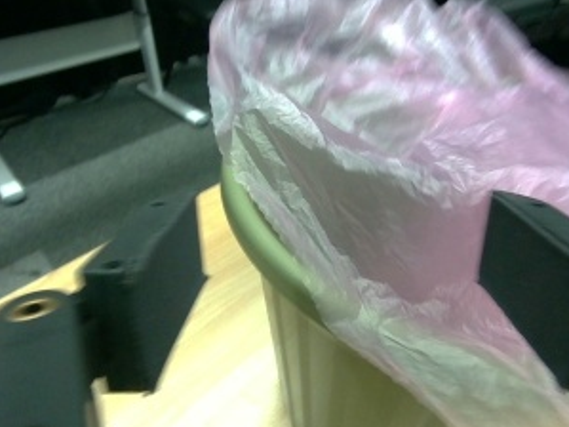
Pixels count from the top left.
Depth check: which is nearer the camera, the spot at (84, 243) or the spot at (212, 151)?
(A) the spot at (84, 243) (B) the spot at (212, 151)

(A) the spot at (84, 243)

Depth check: which is nearer the camera, the spot at (92, 223) or the spot at (120, 117)?
(A) the spot at (120, 117) (B) the spot at (92, 223)

(B) the spot at (92, 223)

Depth check: which is nearer the camera, the spot at (27, 81) or the spot at (332, 338)?
(A) the spot at (27, 81) (B) the spot at (332, 338)

(B) the spot at (332, 338)

Can you measure the spot at (92, 223) to the spot at (332, 338)?
(A) 2.16 metres (B) 1.39 metres

(B) 1.39 metres

Let me check the distance from the spot at (27, 81) to the spot at (212, 151).
(A) 3.42 metres (B) 6.86 metres (C) 1.71 metres (D) 0.85 metres

(D) 0.85 metres

What's the depth of the spot at (8, 235) in this frame?
(A) 1.33 metres (B) 0.73 metres

(A) 1.33 metres

